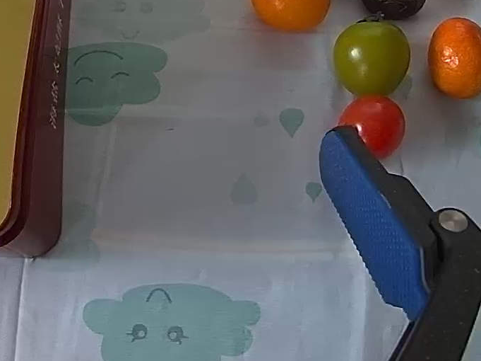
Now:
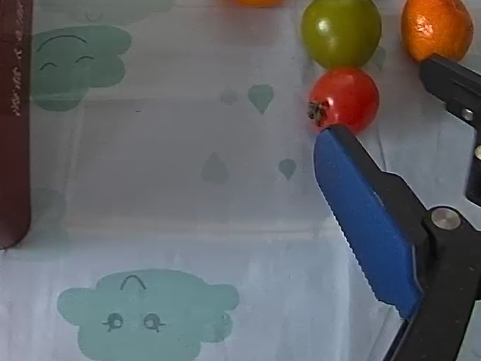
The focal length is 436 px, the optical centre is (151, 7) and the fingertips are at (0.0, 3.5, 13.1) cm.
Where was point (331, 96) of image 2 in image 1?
[359, 123]
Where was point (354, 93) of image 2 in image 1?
[381, 120]
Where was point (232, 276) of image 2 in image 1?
[254, 293]
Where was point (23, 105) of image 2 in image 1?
[59, 118]
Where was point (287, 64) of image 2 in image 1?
[318, 89]
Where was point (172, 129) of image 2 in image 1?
[204, 149]
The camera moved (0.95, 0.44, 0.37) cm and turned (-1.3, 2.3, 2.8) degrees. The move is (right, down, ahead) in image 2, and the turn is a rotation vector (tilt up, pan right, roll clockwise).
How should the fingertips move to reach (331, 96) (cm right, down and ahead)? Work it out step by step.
Match in image 1: (359, 123)
Lens distortion: too large to triangulate
Depth ≈ 15.9 cm
Right of the camera ≈ 7.1 cm
Down from the camera ≈ 3.5 cm
Offset = (right, down, depth) − fingertips = (7.1, 3.5, 15.9) − (0.0, 3.5, 13.1) = (7.1, 0.0, 2.8) cm
Between the fingers? no
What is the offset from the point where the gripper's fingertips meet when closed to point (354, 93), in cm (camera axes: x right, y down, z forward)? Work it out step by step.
Match in image 1: (381, 120)
Lens distortion: too large to triangulate
Depth ≈ 15.8 cm
Right of the camera ≈ 8.1 cm
Down from the camera ≈ 3.4 cm
Offset = (right, down, depth) − fingertips = (8.1, 3.4, 15.8) − (0.0, 3.5, 13.1) = (8.1, -0.1, 2.7) cm
Between the fingers? no
